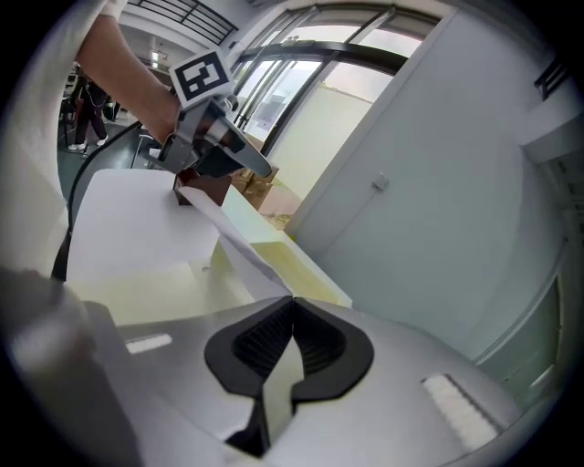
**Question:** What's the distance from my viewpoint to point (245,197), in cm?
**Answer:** 119.3

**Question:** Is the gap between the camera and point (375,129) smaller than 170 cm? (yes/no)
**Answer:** Yes

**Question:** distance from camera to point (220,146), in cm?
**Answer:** 15.1

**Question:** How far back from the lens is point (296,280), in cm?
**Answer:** 38.8

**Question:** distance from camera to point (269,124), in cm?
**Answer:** 152.1

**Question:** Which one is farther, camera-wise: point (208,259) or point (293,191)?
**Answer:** point (293,191)

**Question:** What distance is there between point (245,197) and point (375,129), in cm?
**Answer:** 116.2

